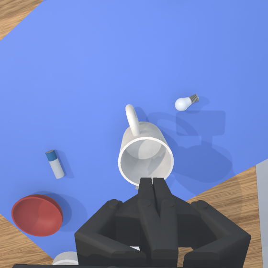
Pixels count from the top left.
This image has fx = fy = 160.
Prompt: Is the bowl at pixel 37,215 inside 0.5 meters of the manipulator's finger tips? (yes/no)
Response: yes

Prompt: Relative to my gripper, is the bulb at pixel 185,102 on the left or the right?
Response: right

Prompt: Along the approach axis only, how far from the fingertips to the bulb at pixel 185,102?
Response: roughly 150 millimeters

